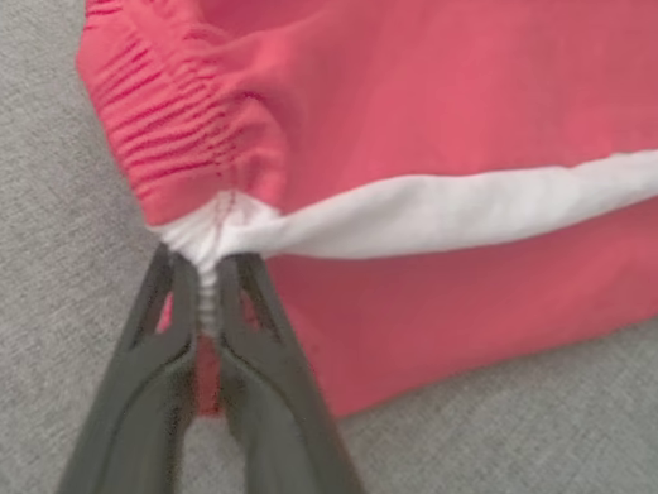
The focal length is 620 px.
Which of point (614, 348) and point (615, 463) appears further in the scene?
point (614, 348)

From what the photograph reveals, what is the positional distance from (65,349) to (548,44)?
17.3 cm

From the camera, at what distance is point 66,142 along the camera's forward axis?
0.16 metres

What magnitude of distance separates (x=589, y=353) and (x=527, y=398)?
2.8 centimetres

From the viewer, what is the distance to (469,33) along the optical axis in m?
0.19

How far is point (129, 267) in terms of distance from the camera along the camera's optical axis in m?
0.15

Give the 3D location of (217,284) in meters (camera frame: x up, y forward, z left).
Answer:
(-0.006, 0.092, 0.017)

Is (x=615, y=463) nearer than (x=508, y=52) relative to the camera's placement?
Yes

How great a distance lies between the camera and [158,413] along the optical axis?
0.232 feet

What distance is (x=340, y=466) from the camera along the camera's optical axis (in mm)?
68

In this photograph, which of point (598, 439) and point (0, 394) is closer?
point (0, 394)

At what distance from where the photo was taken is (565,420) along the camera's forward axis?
0.17m

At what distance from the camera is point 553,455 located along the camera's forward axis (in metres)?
0.16

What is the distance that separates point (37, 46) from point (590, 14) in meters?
0.19

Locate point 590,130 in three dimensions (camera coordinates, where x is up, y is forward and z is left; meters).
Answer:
(0.036, 0.201, -0.078)

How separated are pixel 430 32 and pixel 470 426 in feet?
0.36

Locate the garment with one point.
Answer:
[408, 9]

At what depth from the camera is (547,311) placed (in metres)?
0.18
